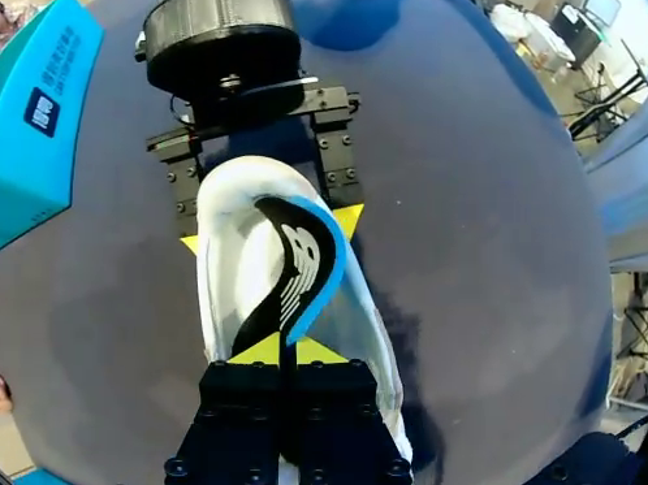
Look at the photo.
Which is nearer to us in this shot, the spot at <411, 324> or the spot at <322, 47>?
A. the spot at <322, 47>
B. the spot at <411, 324>
B
Does the spot at <318, 42> appear deeper in the image than the spot at <489, 379>?
A. Yes
B. No
A
Can you estimate how far the spot at <130, 272> is from the spot at <322, 47>?
A. 30.6 centimetres
B. 55.3 centimetres
A
